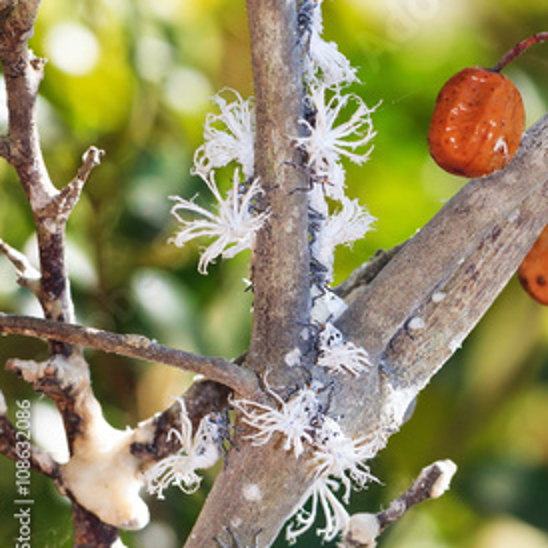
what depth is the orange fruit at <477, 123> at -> About 195 mm from the camera.
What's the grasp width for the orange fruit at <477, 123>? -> 11 mm
